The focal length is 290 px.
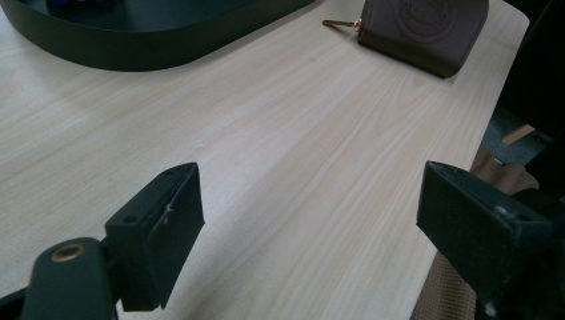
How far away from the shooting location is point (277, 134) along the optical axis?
190 millimetres

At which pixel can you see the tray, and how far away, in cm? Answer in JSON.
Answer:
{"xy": [135, 50], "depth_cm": 17.2}

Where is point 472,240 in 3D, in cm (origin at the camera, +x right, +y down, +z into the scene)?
(4.7, 2.0, 7.2)

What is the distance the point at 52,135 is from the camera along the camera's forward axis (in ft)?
0.493

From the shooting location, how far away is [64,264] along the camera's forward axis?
0.058m

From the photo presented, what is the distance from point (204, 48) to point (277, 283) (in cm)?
16.1

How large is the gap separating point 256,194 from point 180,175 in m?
0.080

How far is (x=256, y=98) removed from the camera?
20.2 cm

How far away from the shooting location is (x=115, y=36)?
0.533 ft

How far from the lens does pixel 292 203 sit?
0.167m

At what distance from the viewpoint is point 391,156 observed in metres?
0.206

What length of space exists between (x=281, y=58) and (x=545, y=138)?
68.32 inches

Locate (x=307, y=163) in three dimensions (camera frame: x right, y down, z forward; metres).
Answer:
(0.016, 0.002, 0.184)

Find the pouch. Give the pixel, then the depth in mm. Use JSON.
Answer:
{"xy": [428, 32], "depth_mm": 265}

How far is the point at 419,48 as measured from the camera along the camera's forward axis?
0.266m

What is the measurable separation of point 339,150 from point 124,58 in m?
0.147

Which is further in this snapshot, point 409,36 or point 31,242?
point 409,36

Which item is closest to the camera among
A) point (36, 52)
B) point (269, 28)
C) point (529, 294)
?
point (529, 294)

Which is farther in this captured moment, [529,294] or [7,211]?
[7,211]
